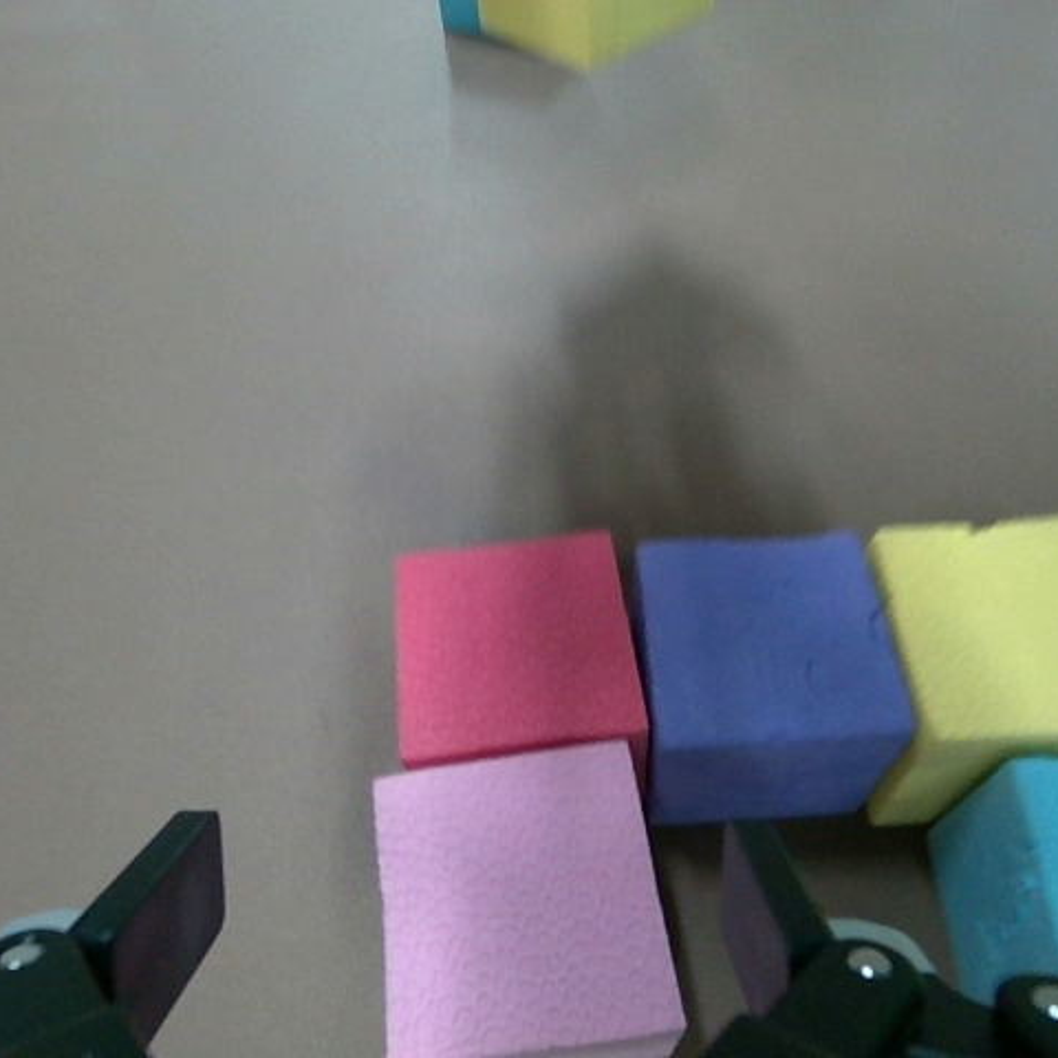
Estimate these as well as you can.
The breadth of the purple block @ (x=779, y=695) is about 61 millimetres.
